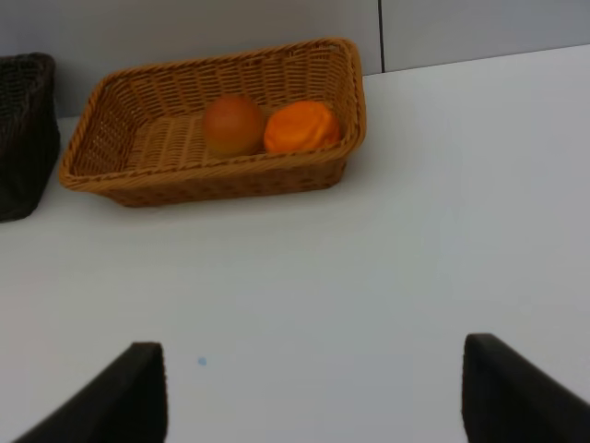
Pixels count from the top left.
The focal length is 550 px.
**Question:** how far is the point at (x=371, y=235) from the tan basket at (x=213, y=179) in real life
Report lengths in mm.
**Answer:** 153 millimetres

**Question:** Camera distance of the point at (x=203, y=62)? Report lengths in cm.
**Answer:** 61.9 centimetres

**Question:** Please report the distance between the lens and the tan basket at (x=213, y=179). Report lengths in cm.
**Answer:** 51.0 centimetres

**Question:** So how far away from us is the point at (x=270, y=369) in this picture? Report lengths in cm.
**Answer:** 42.1 centimetres

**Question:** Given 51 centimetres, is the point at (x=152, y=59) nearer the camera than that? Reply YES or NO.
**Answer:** NO

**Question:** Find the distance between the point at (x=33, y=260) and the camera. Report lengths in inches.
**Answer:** 21.2 inches

